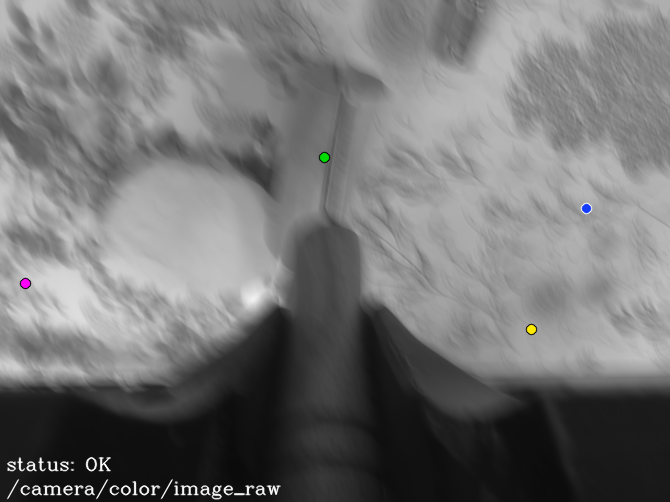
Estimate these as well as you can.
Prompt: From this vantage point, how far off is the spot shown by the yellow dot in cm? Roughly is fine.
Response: The distance from the camera to the spot shown by the yellow dot is 34 centimetres.

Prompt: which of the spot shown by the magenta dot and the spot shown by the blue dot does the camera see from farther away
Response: Between the spot shown by the magenta dot and the spot shown by the blue dot, the more distant from the lens is the spot shown by the blue dot.

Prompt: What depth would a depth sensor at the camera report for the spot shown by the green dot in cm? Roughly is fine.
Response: Looking through the camera, the spot shown by the green dot is about 20 centimetres away.

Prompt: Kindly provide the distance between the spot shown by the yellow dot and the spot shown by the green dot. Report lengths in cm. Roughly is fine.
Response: Taking depth into account, the spot shown by the yellow dot and the spot shown by the green dot are 24 centimetres apart.

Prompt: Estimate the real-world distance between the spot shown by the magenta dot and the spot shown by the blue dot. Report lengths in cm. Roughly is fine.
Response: As the crow flies, the spot shown by the magenta dot to the spot shown by the blue dot is 37 centimetres.

